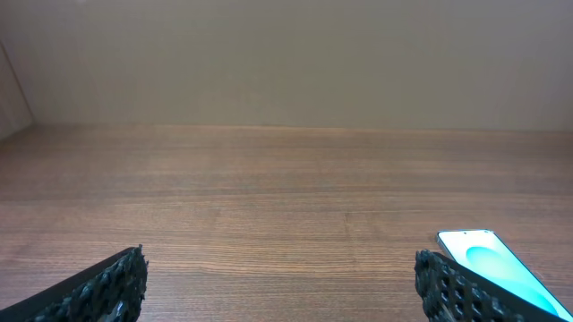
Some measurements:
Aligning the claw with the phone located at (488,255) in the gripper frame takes 21.9 cm right and 15.7 cm down.
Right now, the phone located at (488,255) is 31.6 cm from the gripper tips.
